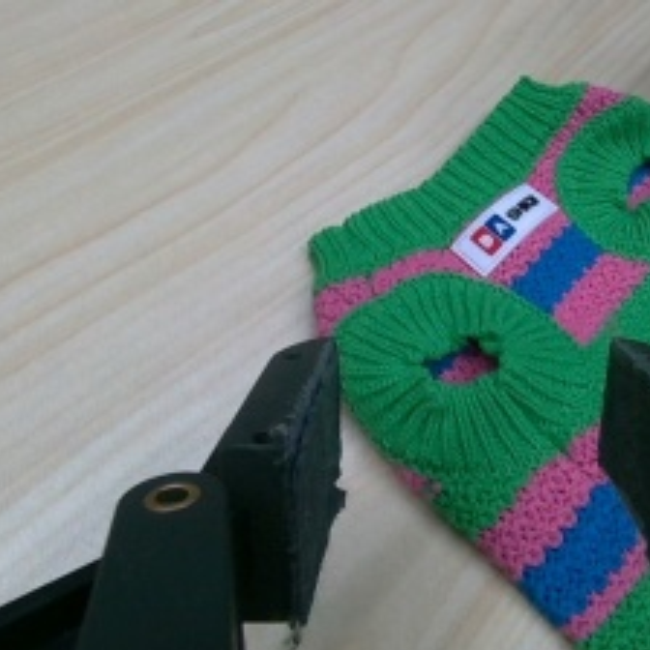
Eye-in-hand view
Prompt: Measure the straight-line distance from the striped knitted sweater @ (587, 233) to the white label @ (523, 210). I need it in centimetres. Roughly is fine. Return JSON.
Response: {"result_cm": 2}

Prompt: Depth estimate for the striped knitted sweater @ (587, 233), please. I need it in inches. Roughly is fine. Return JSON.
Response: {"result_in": 8}

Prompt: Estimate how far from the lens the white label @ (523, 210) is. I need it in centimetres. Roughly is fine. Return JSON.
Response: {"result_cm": 19}

